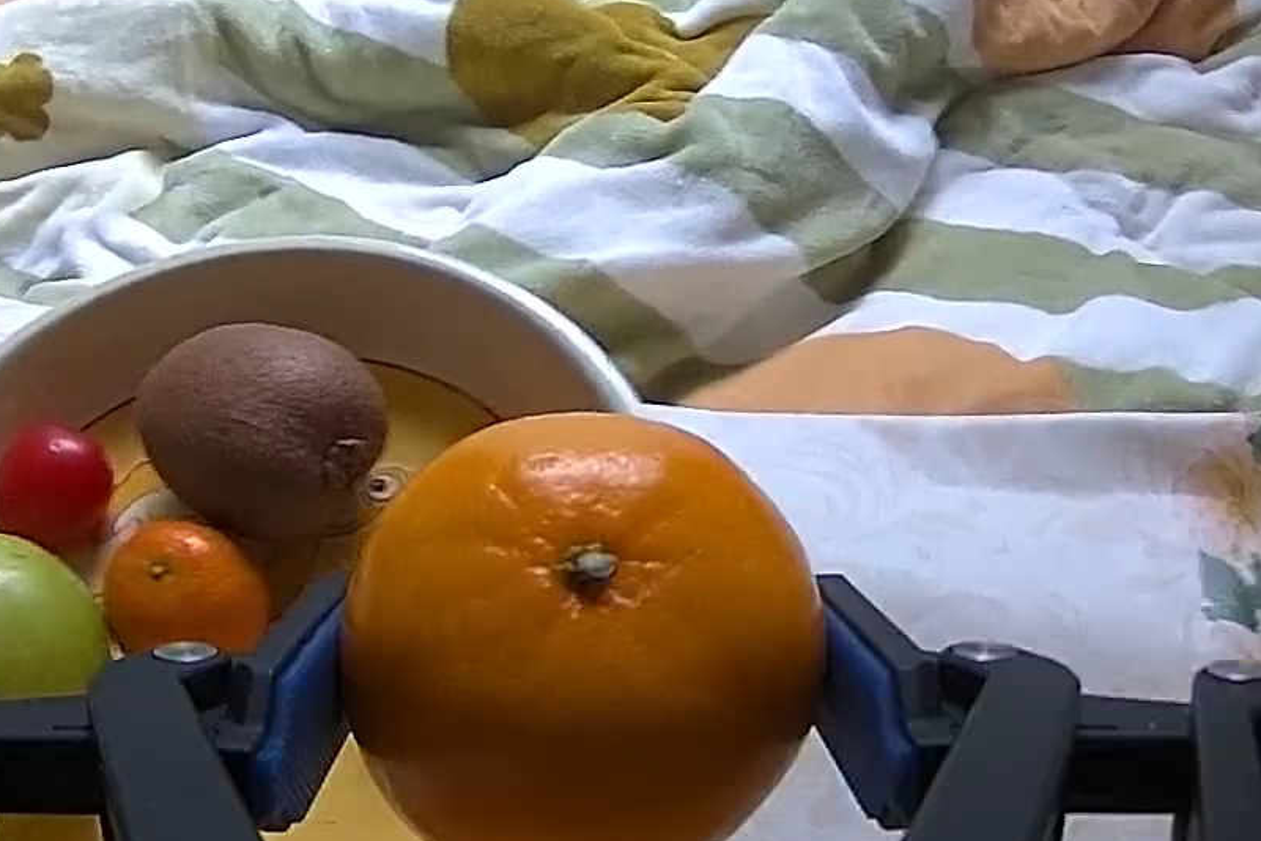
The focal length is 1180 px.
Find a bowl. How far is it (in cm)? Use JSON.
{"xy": [458, 348], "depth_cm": 28.3}
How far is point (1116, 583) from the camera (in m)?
0.25
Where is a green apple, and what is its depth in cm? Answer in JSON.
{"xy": [29, 626], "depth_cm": 20.6}
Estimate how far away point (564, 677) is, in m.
0.11
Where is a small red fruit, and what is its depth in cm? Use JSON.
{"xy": [55, 476], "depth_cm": 25.6}
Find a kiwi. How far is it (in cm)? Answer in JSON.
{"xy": [257, 419], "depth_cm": 24.1}
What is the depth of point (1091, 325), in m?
0.49
